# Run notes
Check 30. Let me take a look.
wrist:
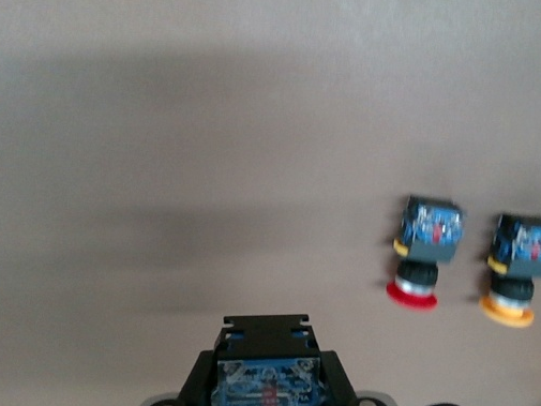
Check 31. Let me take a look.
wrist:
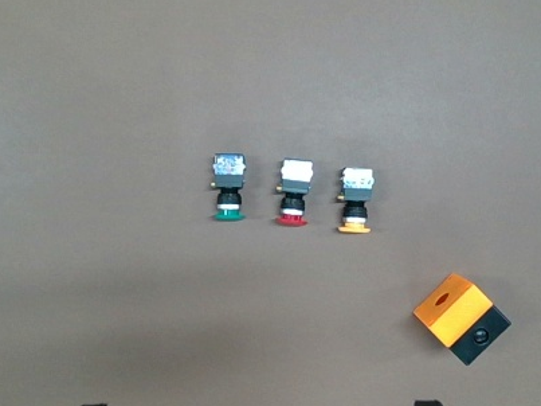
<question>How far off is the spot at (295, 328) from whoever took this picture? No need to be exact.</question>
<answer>26 inches</answer>
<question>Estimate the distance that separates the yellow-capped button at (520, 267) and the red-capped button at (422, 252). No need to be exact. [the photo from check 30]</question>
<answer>3 inches</answer>
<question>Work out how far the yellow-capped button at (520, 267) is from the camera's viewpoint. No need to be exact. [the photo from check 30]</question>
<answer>11 inches</answer>
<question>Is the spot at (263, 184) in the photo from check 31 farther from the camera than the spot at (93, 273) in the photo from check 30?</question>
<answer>yep</answer>
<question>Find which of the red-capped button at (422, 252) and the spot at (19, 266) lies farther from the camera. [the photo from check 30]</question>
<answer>the spot at (19, 266)</answer>
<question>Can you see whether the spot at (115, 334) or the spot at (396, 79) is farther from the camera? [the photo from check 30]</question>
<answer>the spot at (115, 334)</answer>
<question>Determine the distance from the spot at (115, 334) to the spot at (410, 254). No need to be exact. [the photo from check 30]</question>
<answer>10 inches</answer>
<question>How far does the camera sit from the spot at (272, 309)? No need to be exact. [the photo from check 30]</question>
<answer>13 inches</answer>
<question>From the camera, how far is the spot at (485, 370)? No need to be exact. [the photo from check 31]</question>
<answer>26 inches</answer>
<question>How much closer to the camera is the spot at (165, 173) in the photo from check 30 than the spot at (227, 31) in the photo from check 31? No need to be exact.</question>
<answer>13 inches</answer>
